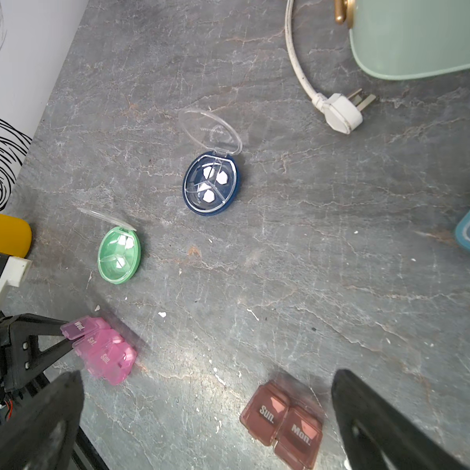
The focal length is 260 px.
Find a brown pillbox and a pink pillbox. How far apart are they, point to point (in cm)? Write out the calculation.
Brown pillbox: at (288, 425), depth ~ 20.9 cm
Pink pillbox: at (103, 352), depth ~ 33.3 cm
Gap across the image ~ 19.5 cm
Depth gap = 33.3 - 20.9 = 12.4 cm
Total distance = sqrt(gap across the image**2 + depth gap**2) = sqrt(19.5**2 + 12.4**2) = 23.1 cm
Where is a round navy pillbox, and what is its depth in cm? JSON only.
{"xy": [211, 183], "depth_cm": 31.1}
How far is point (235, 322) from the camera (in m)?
0.280
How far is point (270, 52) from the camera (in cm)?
31.8
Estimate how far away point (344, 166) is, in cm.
25.6
